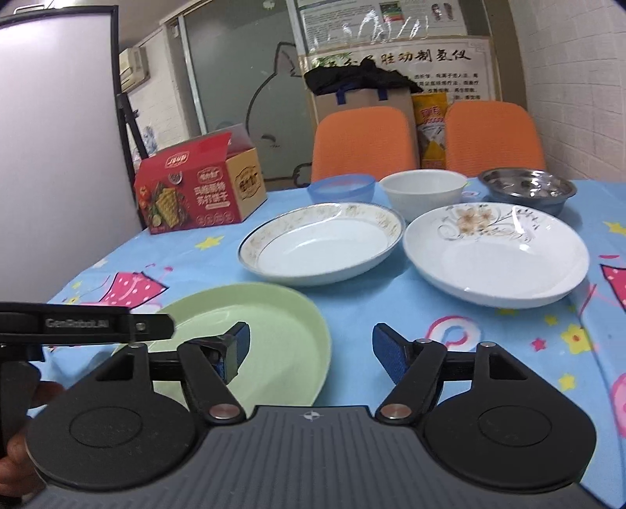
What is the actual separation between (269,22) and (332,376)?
1.66 metres

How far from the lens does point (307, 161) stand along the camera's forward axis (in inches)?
60.58

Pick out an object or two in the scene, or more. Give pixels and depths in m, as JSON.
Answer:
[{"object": "wall poster", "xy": [395, 63], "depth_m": 1.103}, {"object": "clothed table", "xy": [449, 309], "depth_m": 0.202}]

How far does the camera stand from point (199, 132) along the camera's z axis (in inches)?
64.72

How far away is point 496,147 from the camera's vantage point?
76.1 cm

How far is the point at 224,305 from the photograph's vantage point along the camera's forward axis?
0.801ft

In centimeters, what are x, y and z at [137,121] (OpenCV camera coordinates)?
(-133.4, -101.7, 175.3)

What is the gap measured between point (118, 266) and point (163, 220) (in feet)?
0.43

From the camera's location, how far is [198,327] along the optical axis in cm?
23.1

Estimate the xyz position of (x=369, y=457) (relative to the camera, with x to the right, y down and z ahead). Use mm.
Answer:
(10, 36, 43)

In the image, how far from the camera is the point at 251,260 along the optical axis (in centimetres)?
29.9

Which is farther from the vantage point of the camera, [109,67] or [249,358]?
[109,67]

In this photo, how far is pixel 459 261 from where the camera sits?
25.2cm

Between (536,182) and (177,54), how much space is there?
6.623 ft

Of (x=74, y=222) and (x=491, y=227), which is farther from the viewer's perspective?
(x=74, y=222)

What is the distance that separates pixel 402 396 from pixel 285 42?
1631 mm

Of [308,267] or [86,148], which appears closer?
[308,267]

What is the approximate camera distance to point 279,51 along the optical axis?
125.3cm
